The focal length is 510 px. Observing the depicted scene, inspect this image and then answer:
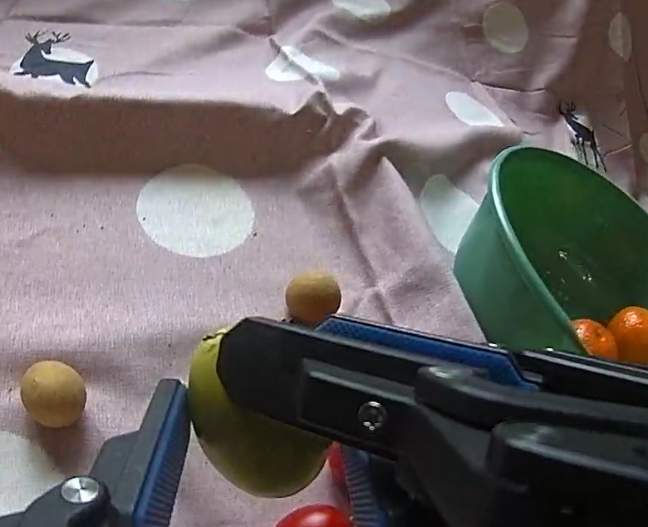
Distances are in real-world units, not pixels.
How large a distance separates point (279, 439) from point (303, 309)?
13.8cm

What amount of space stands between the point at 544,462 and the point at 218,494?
169 millimetres

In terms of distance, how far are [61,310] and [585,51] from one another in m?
0.663

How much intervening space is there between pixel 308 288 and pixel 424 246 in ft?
0.242

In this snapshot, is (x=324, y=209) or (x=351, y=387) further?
(x=324, y=209)

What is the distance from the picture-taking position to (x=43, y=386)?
0.162m

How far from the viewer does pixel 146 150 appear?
284 millimetres

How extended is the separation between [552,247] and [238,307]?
0.789 feet

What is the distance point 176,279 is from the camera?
0.243 meters

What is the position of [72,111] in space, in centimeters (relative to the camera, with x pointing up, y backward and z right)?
(8.8, -25.7, -14.2)

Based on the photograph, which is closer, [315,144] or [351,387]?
[351,387]

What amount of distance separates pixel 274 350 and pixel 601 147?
2.089ft

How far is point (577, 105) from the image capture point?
23.12 inches

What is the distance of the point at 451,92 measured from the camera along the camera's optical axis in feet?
1.634

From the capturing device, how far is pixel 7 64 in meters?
0.300

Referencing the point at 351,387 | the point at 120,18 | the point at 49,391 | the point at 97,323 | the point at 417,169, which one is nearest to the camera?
the point at 351,387

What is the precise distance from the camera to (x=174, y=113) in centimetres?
28.6

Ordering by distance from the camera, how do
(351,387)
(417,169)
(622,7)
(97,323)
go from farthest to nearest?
(622,7), (417,169), (97,323), (351,387)

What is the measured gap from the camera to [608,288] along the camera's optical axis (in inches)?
13.65

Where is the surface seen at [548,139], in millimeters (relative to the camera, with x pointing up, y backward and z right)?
(143, -543, 265)

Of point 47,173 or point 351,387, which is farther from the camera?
point 47,173

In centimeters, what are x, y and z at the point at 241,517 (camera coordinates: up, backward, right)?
(-9.8, -17.8, -3.0)

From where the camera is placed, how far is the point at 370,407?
7.7cm
